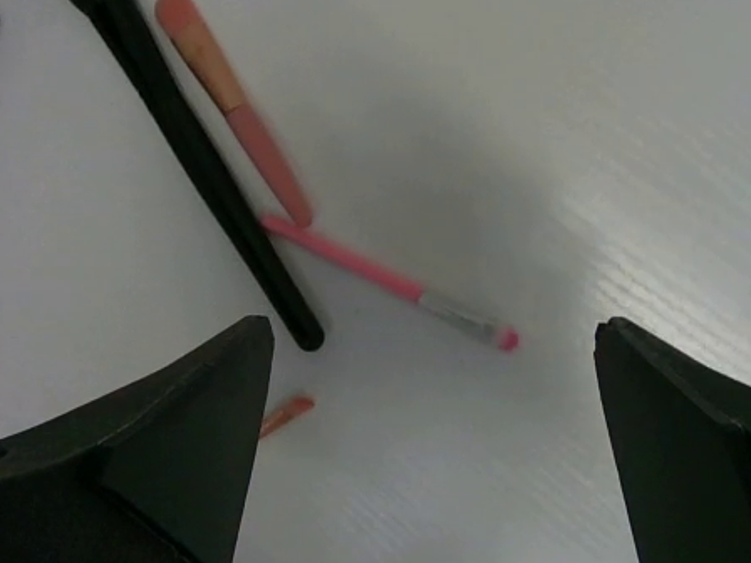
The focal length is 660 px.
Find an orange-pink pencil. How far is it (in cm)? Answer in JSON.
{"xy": [181, 17], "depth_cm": 24.8}
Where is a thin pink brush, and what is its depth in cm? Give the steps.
Pixel: (493, 334)
Edge pixels: (261, 220), (516, 343)
Span in the image = √((516 − 261)² + (343 − 220)²) = 283 px
True span ≈ 10.5 cm
Depth = focal length × true span ÷ span in the image = 660 × 10.5 ÷ 283 = 24.5 cm
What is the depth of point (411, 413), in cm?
24.5
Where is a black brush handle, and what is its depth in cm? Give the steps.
Pixel: (118, 17)
Edge pixels: (108, 2), (319, 344)
Span in the image = √((319 − 108)² + (344 − 2)²) = 402 px
True span ≈ 15.0 cm
Depth = focal length × true span ÷ span in the image = 660 × 15.0 ÷ 402 = 24.6 cm
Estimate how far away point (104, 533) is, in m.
0.076
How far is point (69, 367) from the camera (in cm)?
25.7
